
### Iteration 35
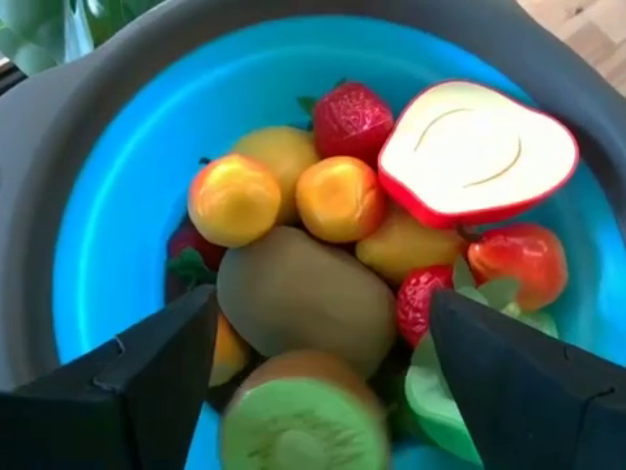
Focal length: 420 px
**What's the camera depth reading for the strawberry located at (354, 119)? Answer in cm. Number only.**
15.6

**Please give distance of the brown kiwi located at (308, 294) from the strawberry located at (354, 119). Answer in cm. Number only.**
6.5


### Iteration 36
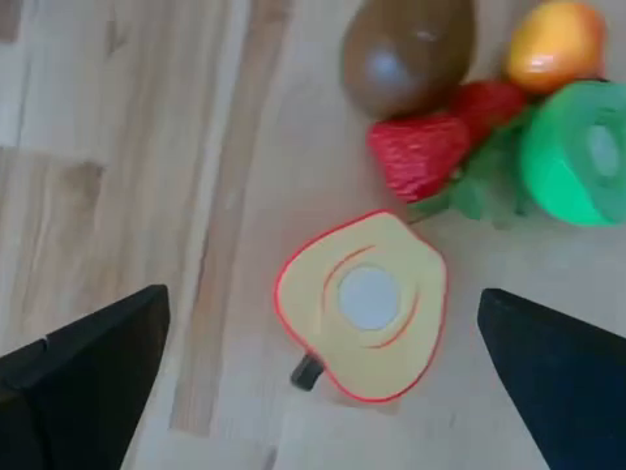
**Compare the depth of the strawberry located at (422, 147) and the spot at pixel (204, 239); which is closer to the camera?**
strawberry located at (422, 147)


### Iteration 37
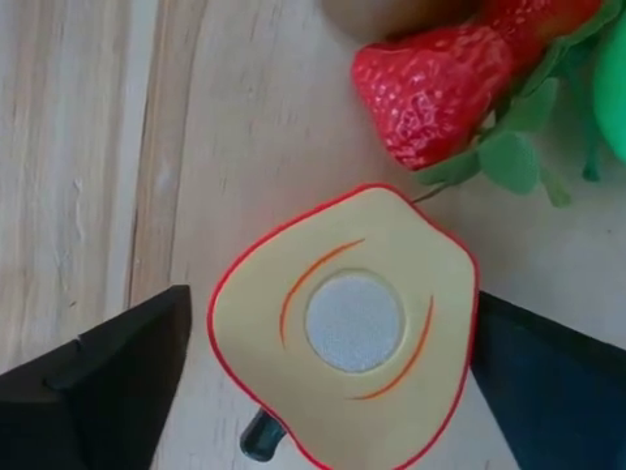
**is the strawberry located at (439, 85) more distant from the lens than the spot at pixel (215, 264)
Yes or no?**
no

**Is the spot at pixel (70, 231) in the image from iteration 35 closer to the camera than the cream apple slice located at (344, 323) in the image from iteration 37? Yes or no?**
no

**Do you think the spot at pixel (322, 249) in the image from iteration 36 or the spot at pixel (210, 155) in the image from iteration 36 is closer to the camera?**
spot at pixel (322, 249) in the image from iteration 36

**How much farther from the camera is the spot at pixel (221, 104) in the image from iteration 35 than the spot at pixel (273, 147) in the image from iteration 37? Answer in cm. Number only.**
4.8

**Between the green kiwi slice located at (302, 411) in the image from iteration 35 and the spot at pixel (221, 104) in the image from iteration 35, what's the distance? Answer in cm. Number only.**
11.6

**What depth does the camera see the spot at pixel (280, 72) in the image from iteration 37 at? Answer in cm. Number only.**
11.4

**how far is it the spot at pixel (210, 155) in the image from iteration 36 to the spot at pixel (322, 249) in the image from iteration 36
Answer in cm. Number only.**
6.0

